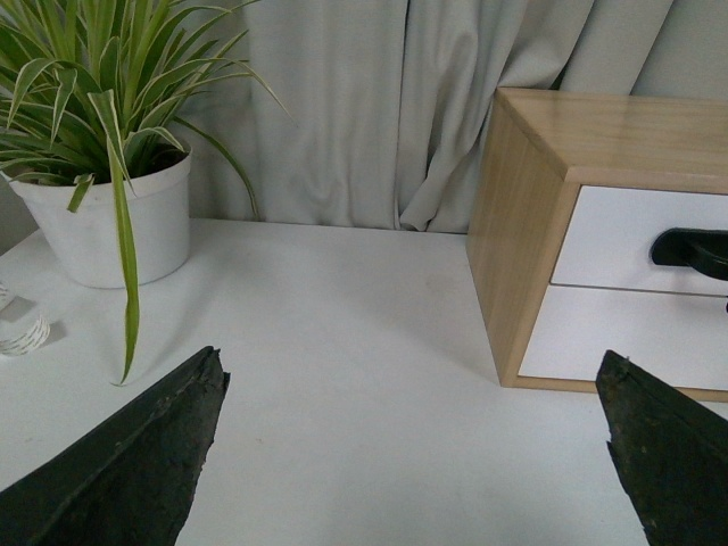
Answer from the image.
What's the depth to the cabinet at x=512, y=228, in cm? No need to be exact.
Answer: 41
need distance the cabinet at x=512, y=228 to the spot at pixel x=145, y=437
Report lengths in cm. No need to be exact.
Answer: 38
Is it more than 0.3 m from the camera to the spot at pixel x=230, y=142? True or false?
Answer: True
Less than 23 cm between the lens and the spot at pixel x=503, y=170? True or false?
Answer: False
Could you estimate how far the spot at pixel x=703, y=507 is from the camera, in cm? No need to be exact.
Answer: 7
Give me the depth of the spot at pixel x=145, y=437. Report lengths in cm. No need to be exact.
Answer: 7
